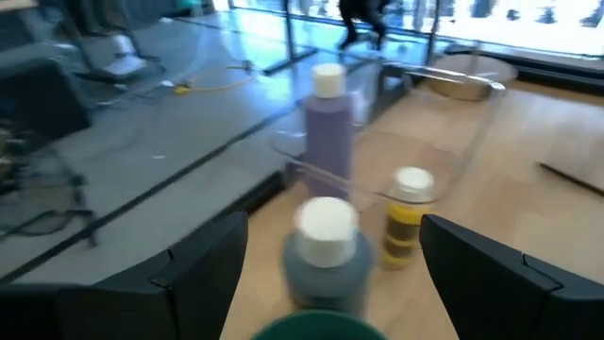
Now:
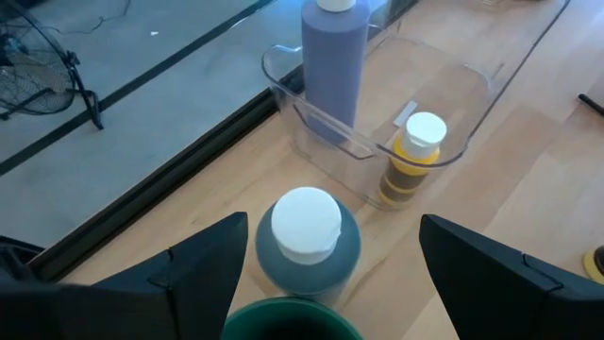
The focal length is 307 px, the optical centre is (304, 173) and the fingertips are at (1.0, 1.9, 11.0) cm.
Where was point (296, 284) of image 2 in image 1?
[319, 287]
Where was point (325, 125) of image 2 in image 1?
[328, 184]
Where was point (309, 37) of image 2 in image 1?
[311, 120]
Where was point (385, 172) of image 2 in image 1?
[385, 228]
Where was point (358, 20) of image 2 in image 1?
[347, 103]
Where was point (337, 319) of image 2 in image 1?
[363, 325]
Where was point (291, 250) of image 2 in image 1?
[316, 240]
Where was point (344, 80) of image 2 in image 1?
[341, 152]
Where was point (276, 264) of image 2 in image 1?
[299, 272]
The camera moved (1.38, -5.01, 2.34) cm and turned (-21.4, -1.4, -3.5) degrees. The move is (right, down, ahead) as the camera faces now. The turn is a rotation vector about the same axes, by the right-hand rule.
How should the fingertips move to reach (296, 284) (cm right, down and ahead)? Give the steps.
Same point in image 1: (319, 287)
Lens distortion: small
Corrected for the turn = (319, 287) rotated by (21.4, 1.4, 3.5) degrees = (322, 168)
Shift in y = 168 - 284 = -116 px
Pixels from centre = 168 - 173 = -5 px
Depth = (focal length * move down - pixels from centre * move ahead) / shift = (307 * (-5.01) - (-5) * 2.34) / (-116) = (-1538.07 - (-11.7)) / (-116) = -1526.37 / (-116) = 13.2 cm
Right of the camera = (x - centre x) * depth / focal length = (296 - 304) * 13.2 / 307 = -0.3 cm
Down from the camera = (y - centre y) * depth / focal length = (284 - 173) * 13.2 / 307 = 4.8 cm
Offset = (right, down, depth) - fingertips = (-0.3, 4.8, 13.2) - (1.0, 1.9, 11.0) = (-1.3, 2.9, 2.2) cm
If I closed now, would that point be between the fingertips? no
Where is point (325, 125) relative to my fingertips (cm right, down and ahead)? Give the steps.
Same point in image 1: (328, 184)
Lens distortion: small
Corrected for the turn = (328, 184) rotated by (21.4, 1.4, 3.5) degrees = (340, 67)
Shift in y = 67 - 125 = -58 px
Pixels from centre = 67 - 173 = -106 px
Depth = (focal length * move down - pixels from centre * move ahead) / shift = (307 * (-5.01) - (-106) * 2.34) / (-58) = (-1538.07 - (-248.04)) / (-58) = -1290.03 / (-58) = 22.2 cm
Right of the camera = (x - centre x) * depth / focal length = (325 - 304) * 22.2 / 307 = 1.5 cm
Down from the camera = (y - centre y) * depth / focal length = (125 - 173) * 22.2 / 307 = -3.5 cm
Offset = (right, down, depth) - fingertips = (1.5, -3.5, 22.2) - (1.0, 1.9, 11.0) = (0.5, -5.4, 11.2) cm
If I closed now, would that point be between the fingertips? no
